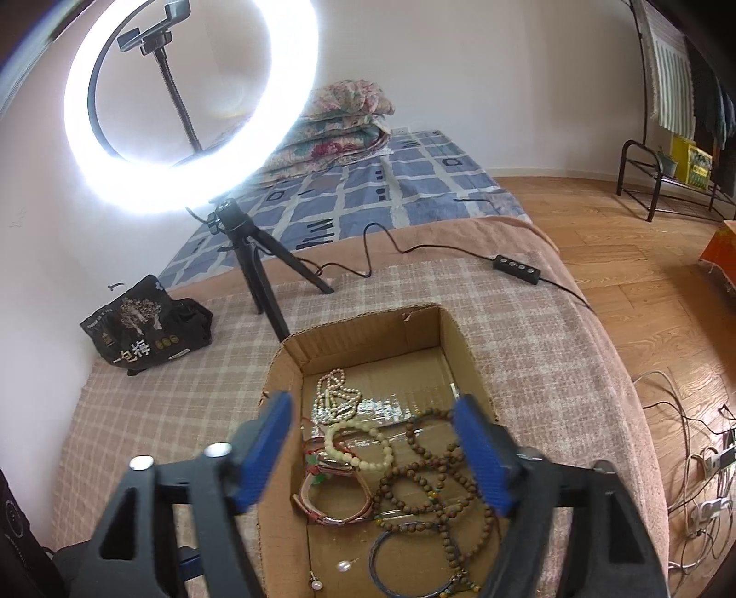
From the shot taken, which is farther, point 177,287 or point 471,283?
point 177,287

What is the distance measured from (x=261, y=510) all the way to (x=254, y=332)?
0.266m

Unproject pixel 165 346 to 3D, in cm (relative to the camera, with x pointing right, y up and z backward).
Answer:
(-31.7, -4.1, -35.4)

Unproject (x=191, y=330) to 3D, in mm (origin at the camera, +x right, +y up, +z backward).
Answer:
(-259, -15, -351)

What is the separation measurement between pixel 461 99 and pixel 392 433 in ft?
5.039

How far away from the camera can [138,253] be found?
61.9 cm

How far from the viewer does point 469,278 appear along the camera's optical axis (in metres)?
0.356

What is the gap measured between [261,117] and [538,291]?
0.356m

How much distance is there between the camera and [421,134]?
1130 millimetres

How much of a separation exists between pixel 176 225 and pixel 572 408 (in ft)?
3.685

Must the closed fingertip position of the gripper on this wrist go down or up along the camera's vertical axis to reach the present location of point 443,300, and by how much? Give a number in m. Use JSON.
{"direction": "up", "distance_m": 0.060}

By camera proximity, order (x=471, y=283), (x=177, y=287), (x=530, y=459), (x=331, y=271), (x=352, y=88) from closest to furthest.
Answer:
(x=530, y=459), (x=471, y=283), (x=331, y=271), (x=177, y=287), (x=352, y=88)

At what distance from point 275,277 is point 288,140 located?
70.5 centimetres

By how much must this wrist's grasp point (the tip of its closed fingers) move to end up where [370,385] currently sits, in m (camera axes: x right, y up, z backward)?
(-0.001, -0.028, -0.147)

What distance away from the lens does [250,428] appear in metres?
0.083

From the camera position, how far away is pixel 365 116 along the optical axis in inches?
30.66

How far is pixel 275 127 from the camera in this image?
0.181m

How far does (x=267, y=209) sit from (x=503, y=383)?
77.5 centimetres

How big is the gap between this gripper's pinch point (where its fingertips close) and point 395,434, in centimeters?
12.6

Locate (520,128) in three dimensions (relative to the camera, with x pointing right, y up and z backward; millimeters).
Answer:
(818, 1045, -1120)

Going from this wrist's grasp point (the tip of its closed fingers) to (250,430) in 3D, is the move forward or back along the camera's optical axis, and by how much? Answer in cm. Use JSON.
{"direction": "back", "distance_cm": 4.7}

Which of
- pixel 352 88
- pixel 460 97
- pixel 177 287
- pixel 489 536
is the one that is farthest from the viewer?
pixel 460 97

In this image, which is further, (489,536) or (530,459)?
(489,536)

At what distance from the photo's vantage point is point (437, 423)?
0.766ft

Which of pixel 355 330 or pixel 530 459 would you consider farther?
pixel 355 330

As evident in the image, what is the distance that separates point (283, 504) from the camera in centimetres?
17.9

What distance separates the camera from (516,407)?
0.743ft
